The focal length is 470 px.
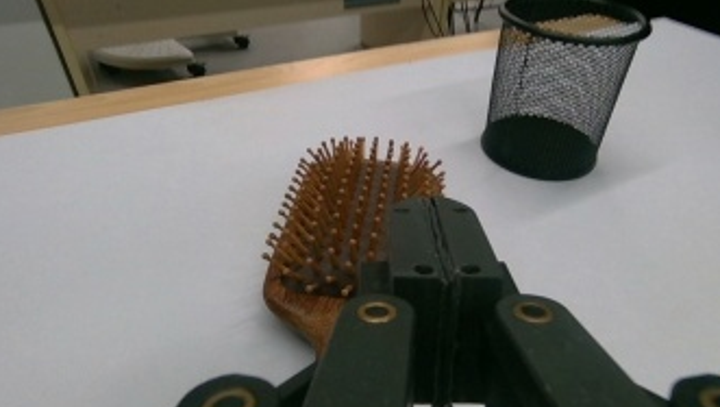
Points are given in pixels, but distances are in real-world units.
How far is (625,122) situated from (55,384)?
1.356 feet

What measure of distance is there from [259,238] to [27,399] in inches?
4.78

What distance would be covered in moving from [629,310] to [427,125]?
7.88 inches

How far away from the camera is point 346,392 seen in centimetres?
5.4

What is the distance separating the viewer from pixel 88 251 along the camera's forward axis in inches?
10.02

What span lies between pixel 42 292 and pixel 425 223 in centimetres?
21.7

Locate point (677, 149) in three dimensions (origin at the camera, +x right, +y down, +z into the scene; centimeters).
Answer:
(24.2, -4.1, 34.8)

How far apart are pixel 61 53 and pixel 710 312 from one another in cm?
142.0

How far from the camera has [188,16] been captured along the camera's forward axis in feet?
4.318

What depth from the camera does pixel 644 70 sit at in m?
0.468

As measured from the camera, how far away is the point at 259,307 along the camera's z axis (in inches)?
8.90

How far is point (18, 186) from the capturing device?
29.9cm

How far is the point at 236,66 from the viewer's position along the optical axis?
6.303ft

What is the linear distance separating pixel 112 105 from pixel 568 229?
39.2 centimetres

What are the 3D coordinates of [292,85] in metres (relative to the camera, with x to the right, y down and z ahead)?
(-0.059, -0.104, 0.421)

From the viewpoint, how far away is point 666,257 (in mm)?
255

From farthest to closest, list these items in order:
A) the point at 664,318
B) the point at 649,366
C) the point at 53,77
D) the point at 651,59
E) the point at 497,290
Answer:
the point at 53,77 > the point at 651,59 > the point at 664,318 > the point at 649,366 > the point at 497,290

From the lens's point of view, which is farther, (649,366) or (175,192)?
(175,192)

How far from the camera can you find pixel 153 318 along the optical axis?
0.220 metres

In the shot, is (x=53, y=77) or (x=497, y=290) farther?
(x=53, y=77)

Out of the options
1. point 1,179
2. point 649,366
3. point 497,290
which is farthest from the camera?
point 1,179

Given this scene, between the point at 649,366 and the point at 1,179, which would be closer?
the point at 649,366

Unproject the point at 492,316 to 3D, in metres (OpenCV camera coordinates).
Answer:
(0.020, 0.017, 0.071)
